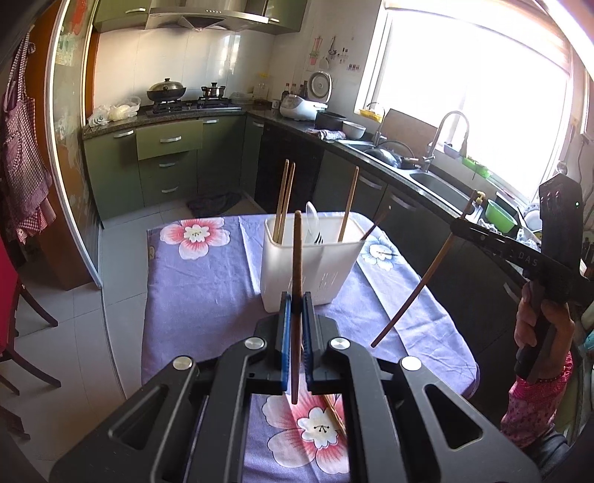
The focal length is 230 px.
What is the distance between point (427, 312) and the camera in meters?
0.431

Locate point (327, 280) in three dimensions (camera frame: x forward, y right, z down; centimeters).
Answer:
(35.5, 5.1, 5.9)

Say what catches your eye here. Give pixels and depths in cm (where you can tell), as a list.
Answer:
- white holder (327,260): 31.7 cm
- dark chopstick (297,260)

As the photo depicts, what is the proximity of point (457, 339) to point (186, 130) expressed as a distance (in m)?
1.712

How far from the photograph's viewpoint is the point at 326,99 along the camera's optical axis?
1443 millimetres

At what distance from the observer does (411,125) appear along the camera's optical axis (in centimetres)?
117.1

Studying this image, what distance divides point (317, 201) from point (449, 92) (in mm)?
1168

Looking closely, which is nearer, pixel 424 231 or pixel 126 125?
pixel 424 231

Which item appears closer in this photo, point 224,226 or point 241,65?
point 224,226

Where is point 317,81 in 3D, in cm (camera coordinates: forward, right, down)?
(142.2, 17.1, -123.0)

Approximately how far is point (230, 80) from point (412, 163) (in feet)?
6.039

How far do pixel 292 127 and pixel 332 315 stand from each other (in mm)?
1157

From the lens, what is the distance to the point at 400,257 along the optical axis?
1.848 feet

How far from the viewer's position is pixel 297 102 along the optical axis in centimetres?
134.8

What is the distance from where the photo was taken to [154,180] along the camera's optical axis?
1.435 metres

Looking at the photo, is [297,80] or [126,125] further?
[297,80]

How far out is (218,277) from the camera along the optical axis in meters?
0.412

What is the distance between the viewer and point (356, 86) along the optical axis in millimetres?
1362
